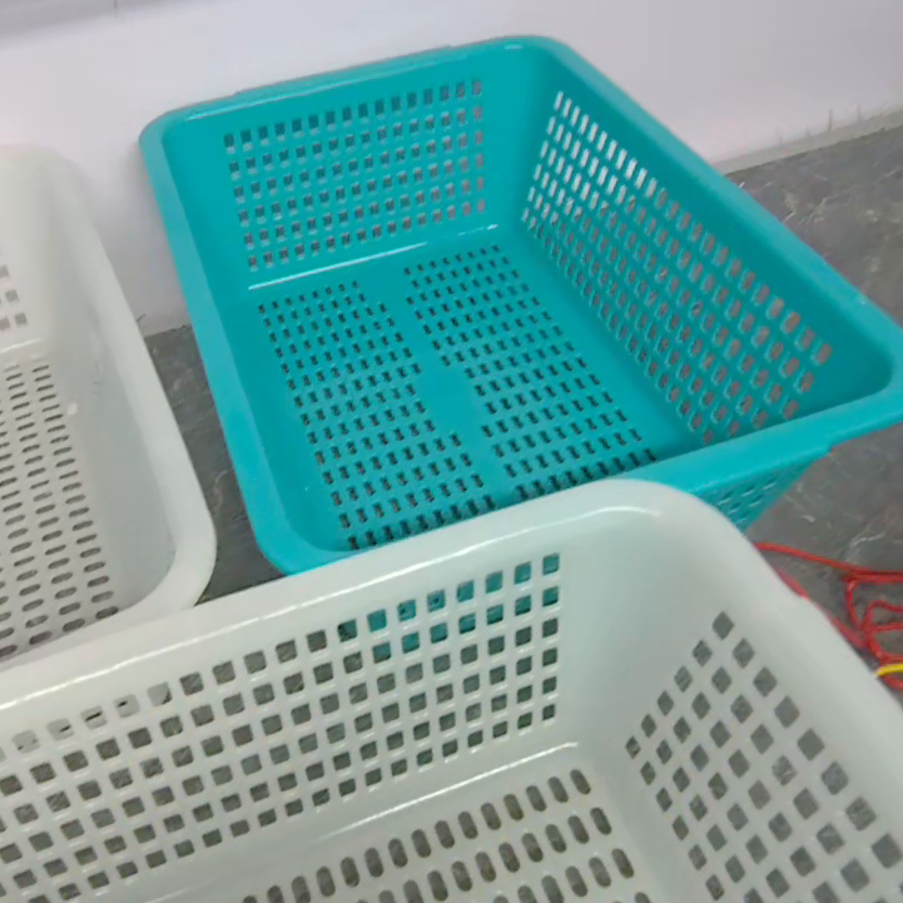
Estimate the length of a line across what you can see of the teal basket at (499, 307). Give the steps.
Physical size ≈ 26.5 cm
Opposite edges: (207, 370), (801, 242)
Size in the image = √((801 − 207)² + (370 − 242)²) = 608 px
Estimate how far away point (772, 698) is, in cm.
25.1
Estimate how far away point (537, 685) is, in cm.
31.8
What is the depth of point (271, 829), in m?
0.31
